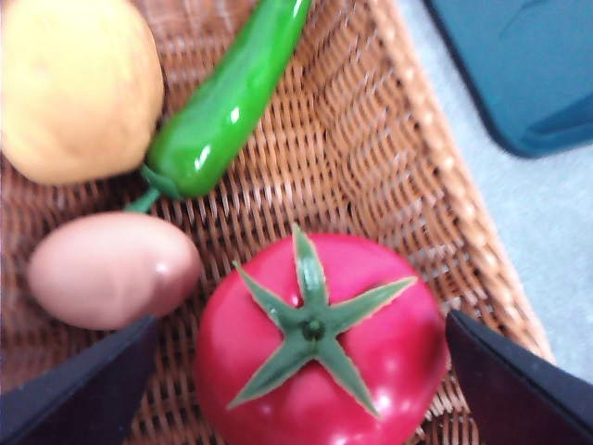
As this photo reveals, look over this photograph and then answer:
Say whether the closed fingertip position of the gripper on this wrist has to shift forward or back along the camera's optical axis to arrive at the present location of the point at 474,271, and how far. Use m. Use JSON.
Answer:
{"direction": "forward", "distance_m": 0.032}

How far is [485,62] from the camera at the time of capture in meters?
0.26

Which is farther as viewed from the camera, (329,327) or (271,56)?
(271,56)

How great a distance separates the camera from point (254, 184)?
0.21 m

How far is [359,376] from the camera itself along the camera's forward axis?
0.374 feet

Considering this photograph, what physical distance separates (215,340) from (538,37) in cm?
28.1

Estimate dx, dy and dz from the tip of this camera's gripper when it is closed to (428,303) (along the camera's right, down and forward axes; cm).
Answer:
(3.8, -0.4, 0.8)

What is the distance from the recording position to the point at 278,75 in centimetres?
20.1

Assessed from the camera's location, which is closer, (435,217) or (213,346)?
(213,346)

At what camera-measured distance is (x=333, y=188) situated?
215 mm

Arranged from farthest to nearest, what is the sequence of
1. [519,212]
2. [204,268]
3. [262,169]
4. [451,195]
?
1. [519,212]
2. [262,169]
3. [204,268]
4. [451,195]

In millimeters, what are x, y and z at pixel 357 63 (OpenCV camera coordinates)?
(25, -75, 197)

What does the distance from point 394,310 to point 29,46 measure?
0.517ft

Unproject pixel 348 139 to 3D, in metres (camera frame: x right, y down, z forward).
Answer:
(0.022, -0.041, 0.207)

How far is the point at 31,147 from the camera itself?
15.0cm

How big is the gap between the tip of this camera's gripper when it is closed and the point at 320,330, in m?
0.006

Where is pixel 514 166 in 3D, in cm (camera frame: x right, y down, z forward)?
(12.2, -3.3, 24.4)

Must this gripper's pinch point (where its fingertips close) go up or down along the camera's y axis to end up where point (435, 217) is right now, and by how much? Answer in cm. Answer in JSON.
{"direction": "up", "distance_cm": 3.2}

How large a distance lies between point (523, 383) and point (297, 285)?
0.06 metres

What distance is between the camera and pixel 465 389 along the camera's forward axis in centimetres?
11.1

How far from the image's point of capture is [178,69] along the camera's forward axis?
22.2 centimetres

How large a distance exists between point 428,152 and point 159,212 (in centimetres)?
12.3

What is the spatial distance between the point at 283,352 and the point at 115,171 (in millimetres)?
106

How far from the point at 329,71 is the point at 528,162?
0.13 meters

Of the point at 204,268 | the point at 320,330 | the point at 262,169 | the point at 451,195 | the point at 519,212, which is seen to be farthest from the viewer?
the point at 519,212

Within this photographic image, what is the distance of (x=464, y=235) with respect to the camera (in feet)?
0.52

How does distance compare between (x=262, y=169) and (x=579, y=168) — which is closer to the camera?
(x=262, y=169)
